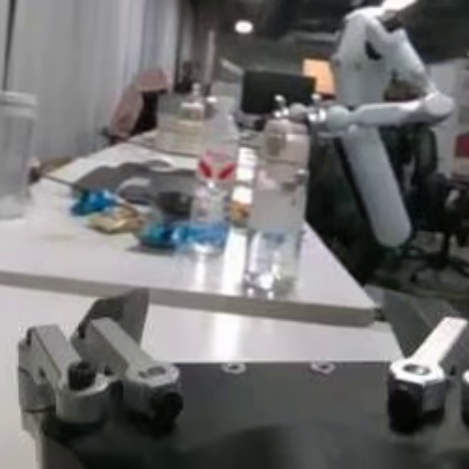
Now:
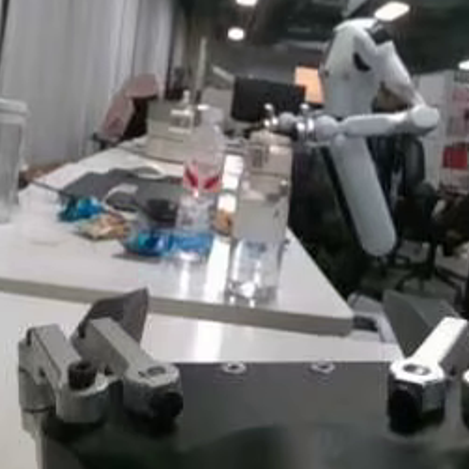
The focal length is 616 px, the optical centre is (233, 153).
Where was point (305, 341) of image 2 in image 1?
[326, 332]
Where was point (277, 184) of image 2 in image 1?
[294, 172]
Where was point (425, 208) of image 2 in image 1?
[438, 198]
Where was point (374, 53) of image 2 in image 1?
[386, 41]
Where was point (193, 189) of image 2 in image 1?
[207, 180]
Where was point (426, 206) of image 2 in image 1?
[440, 196]
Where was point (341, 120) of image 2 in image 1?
[353, 110]
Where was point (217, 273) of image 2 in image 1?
[234, 265]
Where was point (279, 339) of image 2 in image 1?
[299, 331]
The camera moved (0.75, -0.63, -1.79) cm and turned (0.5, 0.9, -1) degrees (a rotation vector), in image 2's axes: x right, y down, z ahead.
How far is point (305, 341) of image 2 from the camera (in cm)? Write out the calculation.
Match in image 1: (326, 332)
Lens distortion: small
Corrected for the turn = (326, 332) rotated by (-0.5, -0.9, 1) degrees = (313, 339)
Disparity in x = 313 - 305 = 8 px, too small to triangulate
Depth by eye ≈ 65.0 cm
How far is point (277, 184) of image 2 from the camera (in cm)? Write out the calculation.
Match in image 1: (294, 172)
Lens distortion: small
Corrected for the turn = (294, 172) rotated by (-0.5, -0.9, 1) degrees = (284, 178)
Disparity in x = 284 - 277 = 7 px, too small to triangulate
Depth by eye ≈ 75.5 cm
